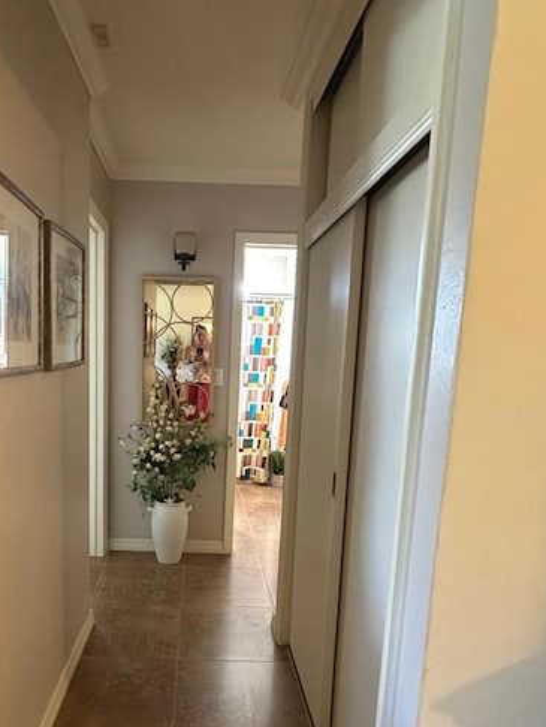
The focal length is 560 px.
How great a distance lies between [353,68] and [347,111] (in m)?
0.13

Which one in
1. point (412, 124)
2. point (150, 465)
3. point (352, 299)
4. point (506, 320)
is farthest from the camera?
point (150, 465)

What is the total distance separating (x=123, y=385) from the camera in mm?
3680

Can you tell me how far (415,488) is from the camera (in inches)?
44.3

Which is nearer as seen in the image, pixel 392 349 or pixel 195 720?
pixel 392 349

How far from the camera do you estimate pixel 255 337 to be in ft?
19.8

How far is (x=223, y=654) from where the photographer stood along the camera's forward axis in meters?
2.45

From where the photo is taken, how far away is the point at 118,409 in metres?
3.67

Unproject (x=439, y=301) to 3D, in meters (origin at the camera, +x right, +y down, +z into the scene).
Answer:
(0.30, -0.10, 1.10)

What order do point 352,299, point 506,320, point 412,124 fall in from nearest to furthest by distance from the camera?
1. point 506,320
2. point 412,124
3. point 352,299

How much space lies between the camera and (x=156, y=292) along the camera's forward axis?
12.2 ft

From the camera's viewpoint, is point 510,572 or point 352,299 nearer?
point 510,572

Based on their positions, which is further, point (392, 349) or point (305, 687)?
point (305, 687)

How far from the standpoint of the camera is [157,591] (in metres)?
3.06

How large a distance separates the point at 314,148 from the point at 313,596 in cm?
183

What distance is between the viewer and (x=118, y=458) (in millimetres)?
3668

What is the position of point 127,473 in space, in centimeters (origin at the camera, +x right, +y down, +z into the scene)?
(-102, 77, 369)

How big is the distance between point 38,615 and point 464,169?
5.74 feet

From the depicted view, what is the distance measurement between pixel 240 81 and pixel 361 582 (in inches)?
86.2

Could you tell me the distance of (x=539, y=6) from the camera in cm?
100

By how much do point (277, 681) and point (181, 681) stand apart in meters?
0.42

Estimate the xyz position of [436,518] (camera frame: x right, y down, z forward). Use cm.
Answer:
(29, 29, 103)

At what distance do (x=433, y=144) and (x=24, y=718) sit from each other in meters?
1.92
